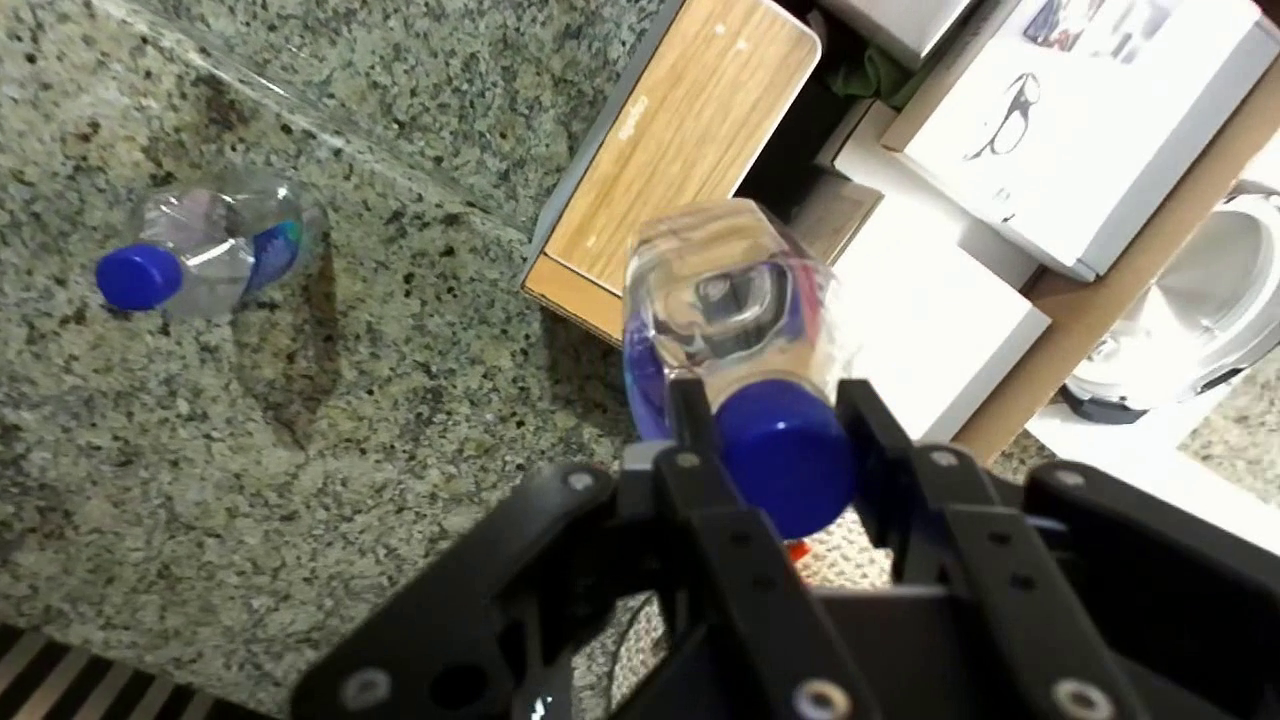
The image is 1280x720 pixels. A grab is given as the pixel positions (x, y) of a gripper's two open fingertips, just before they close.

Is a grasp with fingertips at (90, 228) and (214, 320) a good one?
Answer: Yes

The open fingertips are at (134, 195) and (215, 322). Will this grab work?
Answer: Yes

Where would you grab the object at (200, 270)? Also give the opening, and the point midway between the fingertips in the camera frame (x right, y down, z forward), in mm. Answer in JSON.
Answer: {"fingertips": [[125, 188], [226, 329]], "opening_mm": 79, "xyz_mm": [-234, -50, 368]}

